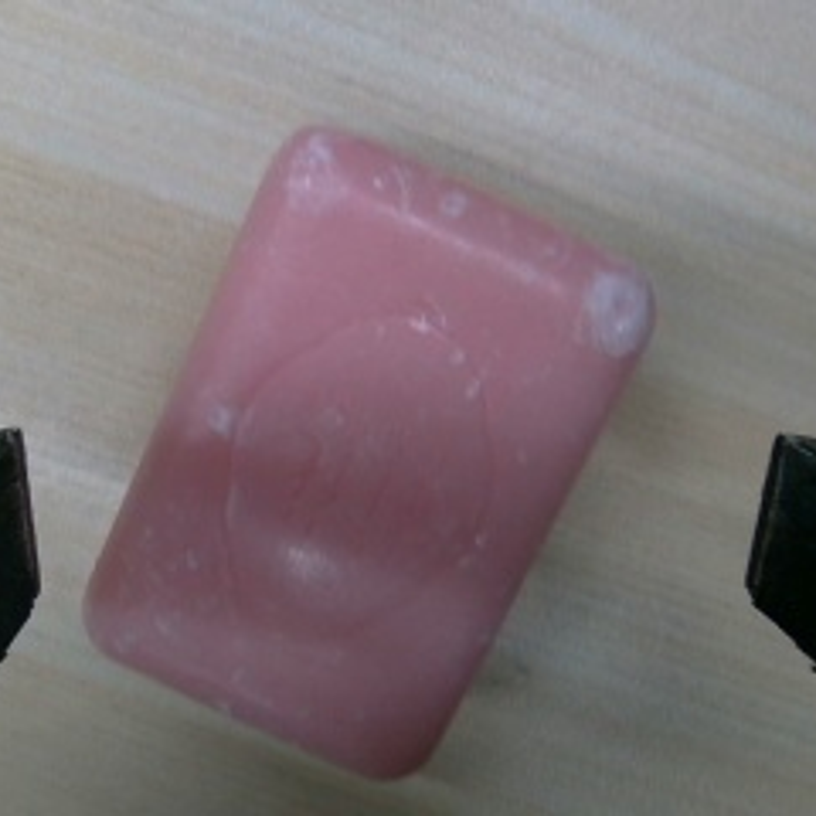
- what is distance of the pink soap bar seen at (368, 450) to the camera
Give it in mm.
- Approximately 93 millimeters.
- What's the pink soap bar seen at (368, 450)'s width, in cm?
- Approximately 5 centimeters.
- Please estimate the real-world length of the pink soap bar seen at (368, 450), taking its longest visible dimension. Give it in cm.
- Approximately 8 centimeters.
